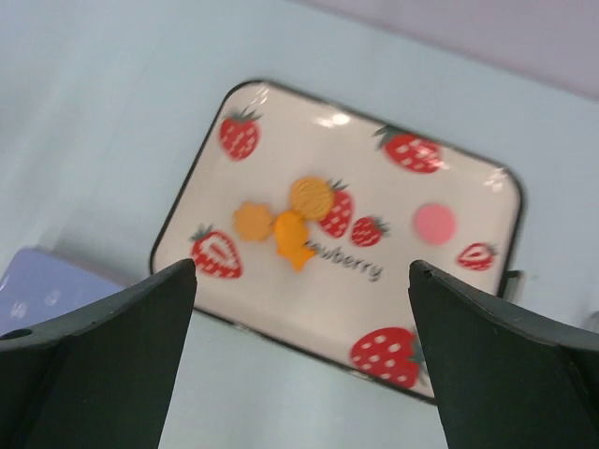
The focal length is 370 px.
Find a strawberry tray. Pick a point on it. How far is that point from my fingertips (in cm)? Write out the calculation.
Where the fingertips would meet: at (300, 268), depth ≈ 14.9 cm
Strawberry tray: at (416, 196), depth ≈ 40.7 cm
Forward = object depth - fingertip depth = 40.7 - 14.9 = 25.8 cm
Right of the fingertips ≈ 12.7 cm
Down from the fingertips ≈ -5.0 cm
Straight-line distance = sqrt(forward^2 + right^2 + down^2) = sqrt(25.8^2 + 12.7^2 + (-5.0)^2) = 29.2 cm
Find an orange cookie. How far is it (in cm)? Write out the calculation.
Location: (313, 196)
Edge pixels: (290, 198), (333, 198)
Span in pixels = 333 - 290 = 43 px
Actual span ≈ 4.6 cm
Distance from the camera = focal length * actual span / span in pixels = 370 * 4.6 / 43 = 39.6 cm
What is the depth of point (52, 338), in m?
0.073
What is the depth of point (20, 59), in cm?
43.3
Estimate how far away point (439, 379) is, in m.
0.118
